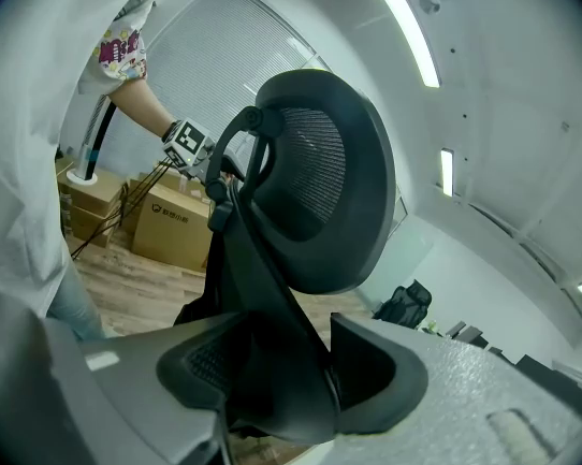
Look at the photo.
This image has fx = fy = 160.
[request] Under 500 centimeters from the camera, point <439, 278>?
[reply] Yes
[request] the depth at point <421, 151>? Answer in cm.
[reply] It's roughly 223 centimeters from the lens.
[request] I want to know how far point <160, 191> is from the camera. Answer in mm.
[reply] About 938 millimeters.
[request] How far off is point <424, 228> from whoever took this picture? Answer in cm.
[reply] 289 centimeters, roughly.
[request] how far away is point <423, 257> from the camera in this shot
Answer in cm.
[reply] Looks like 275 centimeters.
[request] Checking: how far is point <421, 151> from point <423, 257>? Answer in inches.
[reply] It's about 80 inches.
